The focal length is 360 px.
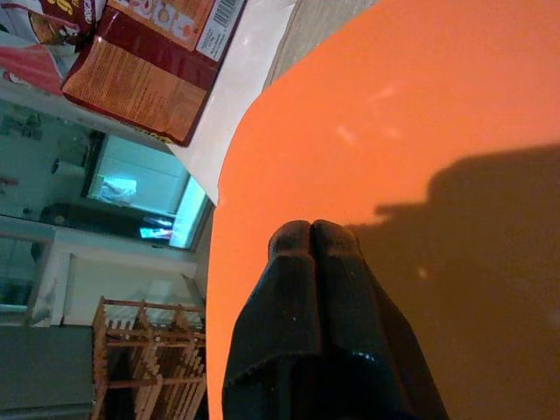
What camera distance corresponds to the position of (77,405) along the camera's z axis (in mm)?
1035

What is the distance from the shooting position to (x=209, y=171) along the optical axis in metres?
0.311

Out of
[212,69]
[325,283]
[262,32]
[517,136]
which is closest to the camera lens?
[325,283]

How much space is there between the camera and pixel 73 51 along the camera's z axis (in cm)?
32.5

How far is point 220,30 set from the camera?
1.108 feet

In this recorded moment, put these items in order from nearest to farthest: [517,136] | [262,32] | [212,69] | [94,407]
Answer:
[517,136] < [262,32] < [212,69] < [94,407]

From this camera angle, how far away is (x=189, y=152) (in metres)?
0.372

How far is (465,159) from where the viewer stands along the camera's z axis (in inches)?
3.94

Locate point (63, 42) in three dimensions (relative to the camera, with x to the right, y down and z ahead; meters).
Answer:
(-0.199, -0.152, 0.316)

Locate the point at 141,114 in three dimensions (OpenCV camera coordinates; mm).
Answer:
(-138, -93, 342)

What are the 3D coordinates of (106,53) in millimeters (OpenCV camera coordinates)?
(-154, -137, 305)

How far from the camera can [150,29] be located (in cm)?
31.1

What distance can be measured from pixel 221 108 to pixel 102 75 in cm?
10.9

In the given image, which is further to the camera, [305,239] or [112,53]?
[112,53]

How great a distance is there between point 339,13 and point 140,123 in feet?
0.761

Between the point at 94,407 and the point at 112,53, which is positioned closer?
the point at 112,53

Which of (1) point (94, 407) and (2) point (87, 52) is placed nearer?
(2) point (87, 52)

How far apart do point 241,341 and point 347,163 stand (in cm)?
9.2

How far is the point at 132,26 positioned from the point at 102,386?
43.25 inches

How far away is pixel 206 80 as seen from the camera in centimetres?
35.4

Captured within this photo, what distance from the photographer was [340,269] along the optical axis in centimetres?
7.1

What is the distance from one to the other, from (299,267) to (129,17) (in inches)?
12.62

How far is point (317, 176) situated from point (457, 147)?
61mm
